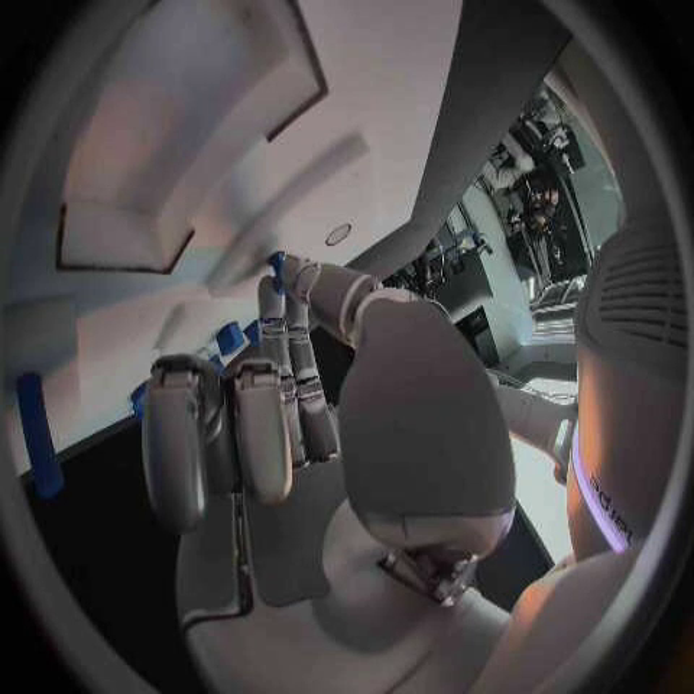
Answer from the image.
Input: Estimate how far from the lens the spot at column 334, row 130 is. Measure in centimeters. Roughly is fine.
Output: 6 centimetres
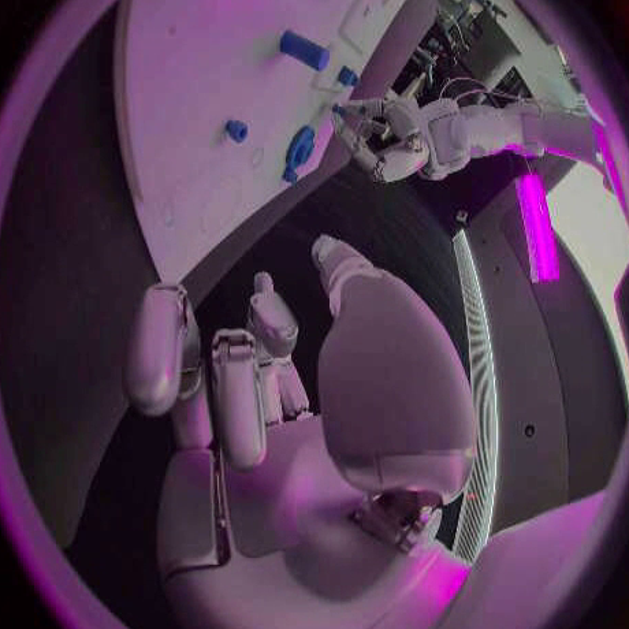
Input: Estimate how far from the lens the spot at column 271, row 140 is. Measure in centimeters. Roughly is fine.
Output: 18 centimetres
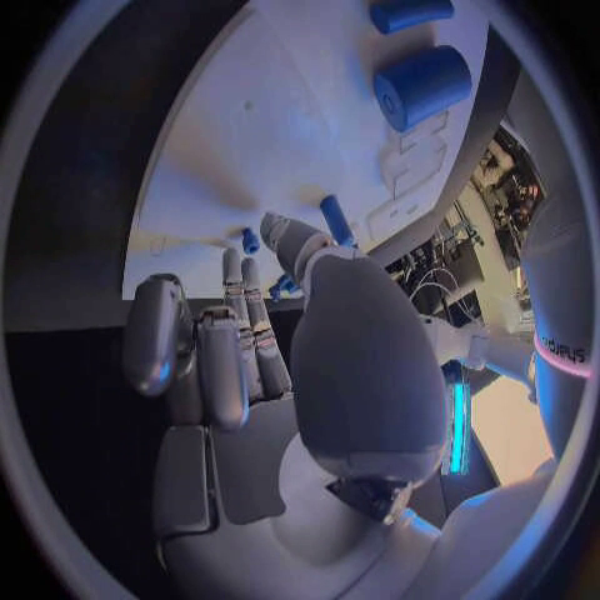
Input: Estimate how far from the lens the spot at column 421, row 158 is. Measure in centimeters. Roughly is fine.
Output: 11 centimetres
